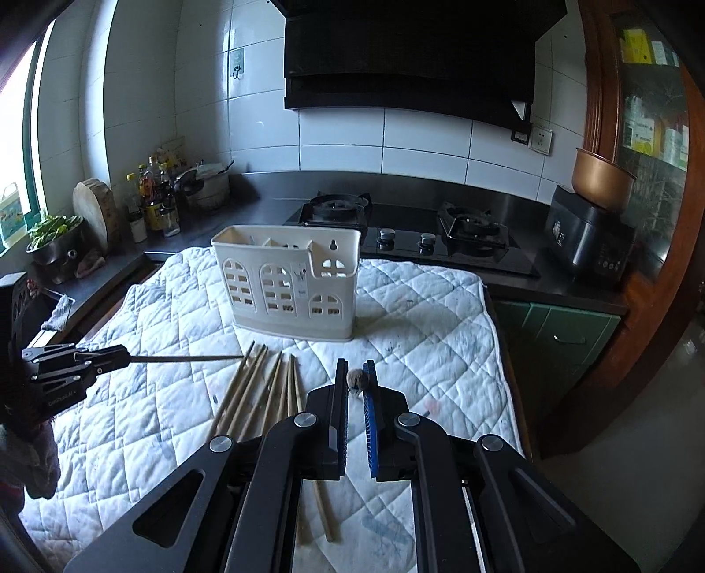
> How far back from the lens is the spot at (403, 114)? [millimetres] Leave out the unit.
804
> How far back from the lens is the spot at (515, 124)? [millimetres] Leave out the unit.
673
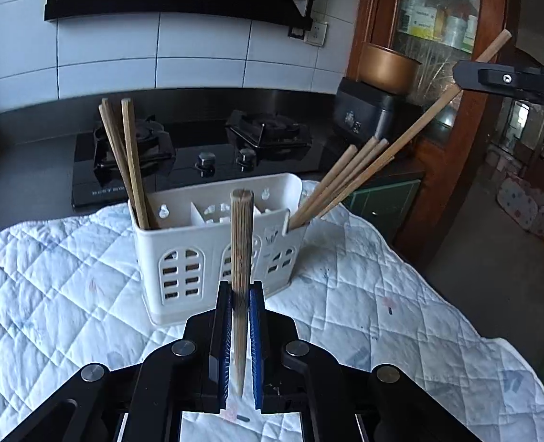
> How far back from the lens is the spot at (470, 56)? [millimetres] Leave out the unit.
771
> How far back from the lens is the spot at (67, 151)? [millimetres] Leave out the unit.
645
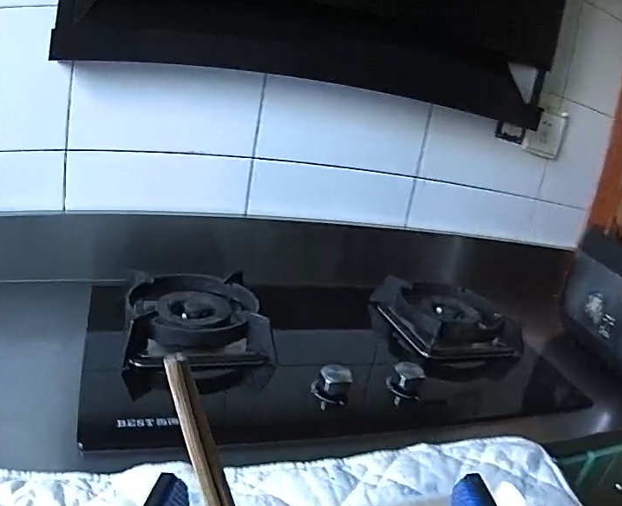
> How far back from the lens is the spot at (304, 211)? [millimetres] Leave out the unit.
1002
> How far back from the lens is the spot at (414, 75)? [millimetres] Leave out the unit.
899
